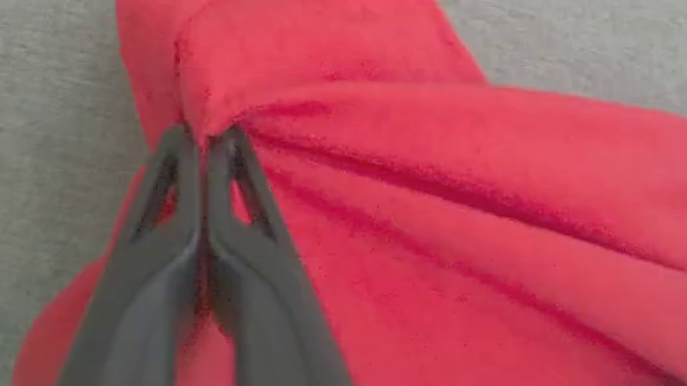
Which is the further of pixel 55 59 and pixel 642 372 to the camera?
pixel 642 372

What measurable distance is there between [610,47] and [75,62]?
0.593 ft

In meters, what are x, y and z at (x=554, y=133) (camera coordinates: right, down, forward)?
(0.063, -0.020, 0.215)

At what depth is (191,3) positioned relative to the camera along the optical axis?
161 mm

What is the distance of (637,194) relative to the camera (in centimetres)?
23.0

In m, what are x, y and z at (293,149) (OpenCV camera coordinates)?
(-0.013, -0.012, 0.176)

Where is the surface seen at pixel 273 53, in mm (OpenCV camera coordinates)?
(-18, -38, 170)

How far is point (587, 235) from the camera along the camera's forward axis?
22.1 centimetres

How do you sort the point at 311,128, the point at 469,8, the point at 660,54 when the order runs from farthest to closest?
the point at 660,54
the point at 469,8
the point at 311,128

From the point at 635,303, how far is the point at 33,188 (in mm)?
176

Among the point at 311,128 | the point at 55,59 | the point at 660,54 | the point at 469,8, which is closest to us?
the point at 55,59

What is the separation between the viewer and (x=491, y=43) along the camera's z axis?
21.6 cm

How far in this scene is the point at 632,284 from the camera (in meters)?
0.218

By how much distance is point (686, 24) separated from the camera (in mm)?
262

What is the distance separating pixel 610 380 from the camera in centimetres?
22.8

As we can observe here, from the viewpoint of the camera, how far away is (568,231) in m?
0.217

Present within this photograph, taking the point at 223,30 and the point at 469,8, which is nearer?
the point at 223,30

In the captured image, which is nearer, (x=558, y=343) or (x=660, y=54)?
(x=558, y=343)

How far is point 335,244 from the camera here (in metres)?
0.185

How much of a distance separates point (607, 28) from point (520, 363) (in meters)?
0.118

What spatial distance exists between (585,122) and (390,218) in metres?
0.077

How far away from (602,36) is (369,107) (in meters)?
0.104
